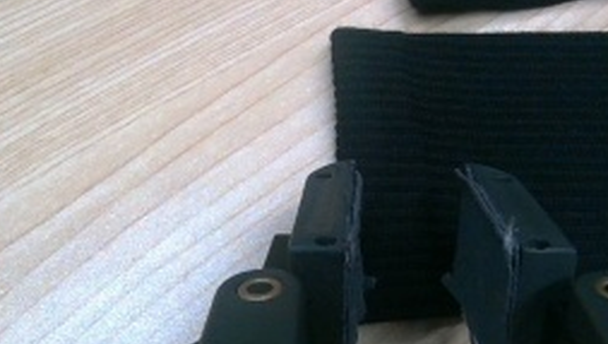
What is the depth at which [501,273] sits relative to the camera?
0.071m

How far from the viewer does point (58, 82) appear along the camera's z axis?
0.474 feet

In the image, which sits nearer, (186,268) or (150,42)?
(186,268)

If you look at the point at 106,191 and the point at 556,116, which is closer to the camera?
the point at 556,116

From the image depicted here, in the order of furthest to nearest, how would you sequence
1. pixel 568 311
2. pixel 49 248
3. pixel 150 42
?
pixel 150 42 > pixel 49 248 > pixel 568 311

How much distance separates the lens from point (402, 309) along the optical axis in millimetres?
91

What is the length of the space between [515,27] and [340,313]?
0.319 ft

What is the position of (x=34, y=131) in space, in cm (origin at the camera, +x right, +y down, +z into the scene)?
(-6.7, -1.0, 13.7)

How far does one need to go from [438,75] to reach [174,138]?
0.065 meters

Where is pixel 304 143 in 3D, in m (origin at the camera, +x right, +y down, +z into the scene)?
(0.000, -0.007, 0.127)

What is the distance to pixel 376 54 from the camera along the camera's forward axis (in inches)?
4.74

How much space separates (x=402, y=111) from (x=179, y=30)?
2.89 inches

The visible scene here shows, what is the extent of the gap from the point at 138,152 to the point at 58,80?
3.4 centimetres

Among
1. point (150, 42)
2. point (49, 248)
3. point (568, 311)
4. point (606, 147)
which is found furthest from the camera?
point (150, 42)

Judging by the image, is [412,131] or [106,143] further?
[106,143]

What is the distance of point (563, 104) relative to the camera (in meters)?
0.108

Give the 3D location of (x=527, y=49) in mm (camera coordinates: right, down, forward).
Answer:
(54, -29, 120)

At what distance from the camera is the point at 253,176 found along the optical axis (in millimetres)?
124

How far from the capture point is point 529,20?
13.5cm

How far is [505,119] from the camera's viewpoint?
0.107 metres

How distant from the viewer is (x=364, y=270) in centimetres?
9.3

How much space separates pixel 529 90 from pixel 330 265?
0.069 m

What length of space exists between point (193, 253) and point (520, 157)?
0.072 metres
